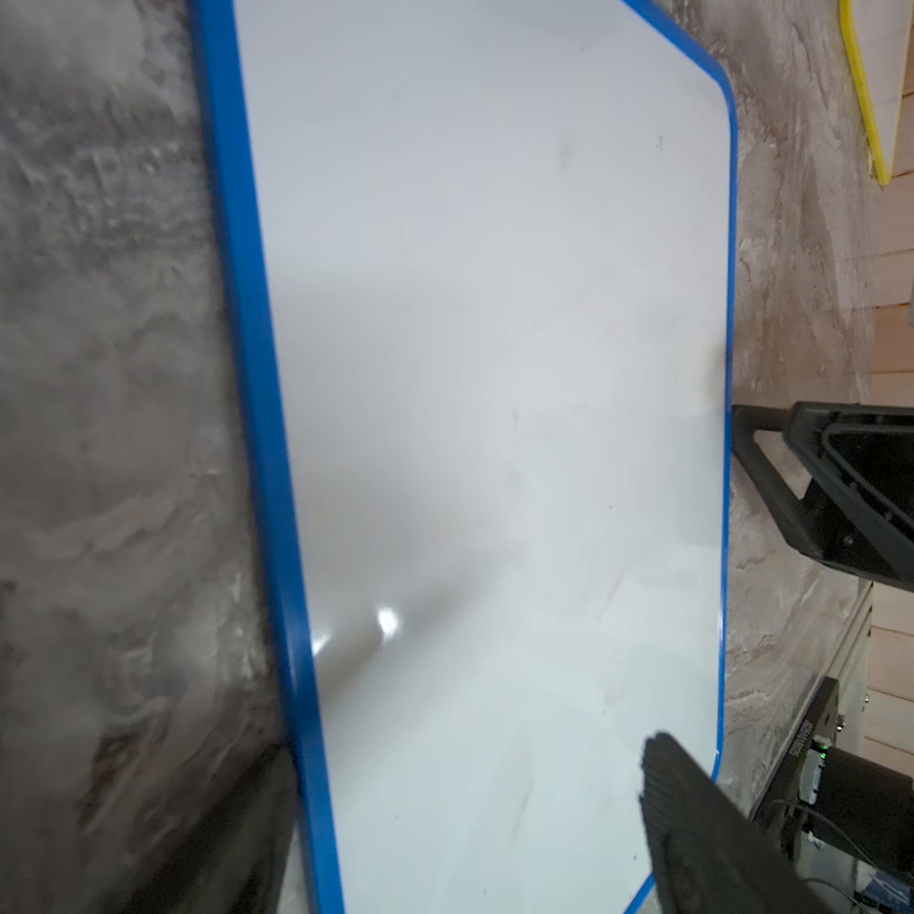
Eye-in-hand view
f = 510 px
Q: in the gripper's own frame, how should the end effector translate to align with the blue-rimmed whiteboard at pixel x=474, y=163 (mm)? A rough figure will do.
Right: 1 millimetre; up: 93 millimetres.
Does the blue strip at pixel x=215, y=33 lie left or right of the jaws?
Left.
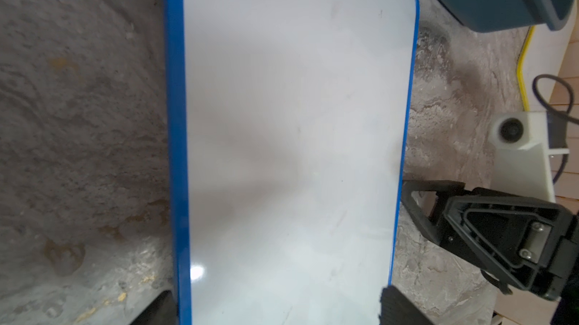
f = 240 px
Q: in the gripper's own frame, how should the end effector translate to align with the blue-rimmed whiteboard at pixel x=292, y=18 (mm)? A rough figure will do.
Right: 6 millimetres; up: 93 millimetres.
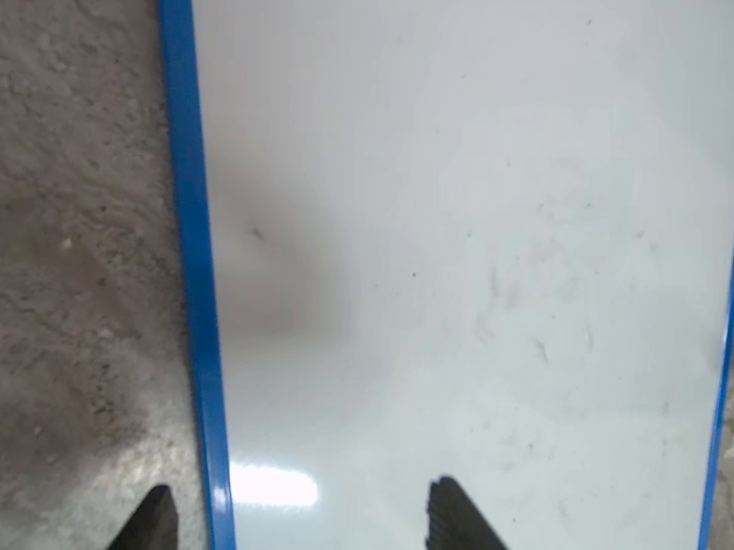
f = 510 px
Q: in the gripper's own frame, how should the end effector translate to align with the blue-rimmed whiteboard at pixel x=466, y=55 (mm)? A rough figure will do.
Right: 41 millimetres; up: 62 millimetres.
